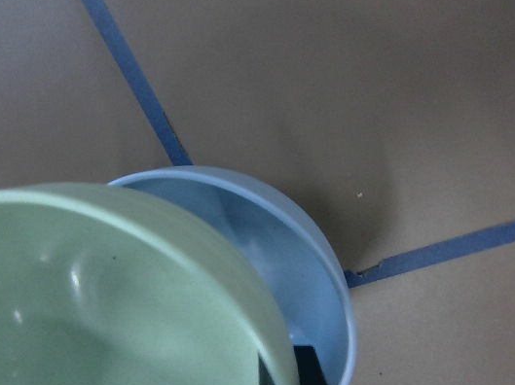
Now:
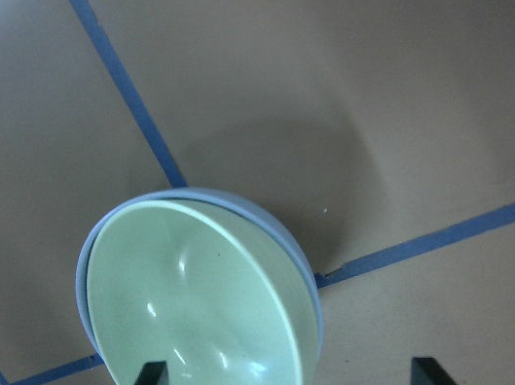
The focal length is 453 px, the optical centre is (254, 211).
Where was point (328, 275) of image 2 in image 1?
[361, 273]
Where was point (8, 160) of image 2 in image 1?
out of view
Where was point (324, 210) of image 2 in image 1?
[358, 194]
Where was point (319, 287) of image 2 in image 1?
[350, 287]
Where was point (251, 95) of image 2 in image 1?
[267, 48]
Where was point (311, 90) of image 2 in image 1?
[344, 40]
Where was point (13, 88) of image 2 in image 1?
out of view
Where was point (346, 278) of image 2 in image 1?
[383, 278]
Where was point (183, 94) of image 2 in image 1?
[183, 49]
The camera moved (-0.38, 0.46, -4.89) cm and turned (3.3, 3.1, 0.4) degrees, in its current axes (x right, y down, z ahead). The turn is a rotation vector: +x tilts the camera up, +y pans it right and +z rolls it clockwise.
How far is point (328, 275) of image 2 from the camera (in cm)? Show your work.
In image 1: (361, 273)
Lens distortion: small
With the camera's turn undone = (361, 273) rotated by (-3.3, -3.1, -0.4) degrees = (337, 298)
Shift in y = 298 − 275 = 23 px
Pixels from centre = 298 − 211 = 87 px
Depth = (focal length × move down − pixels from centre × move ahead) / shift = (453 × 0.46 − 87 × (-4.89)) / 23 = (208.38 − (-425.43)) / 23 = 633.81 / 23 = 27.6 cm
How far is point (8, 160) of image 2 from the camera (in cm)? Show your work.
In image 1: out of view, so can't triangulate
Estimated depth ≈ 30.4 cm
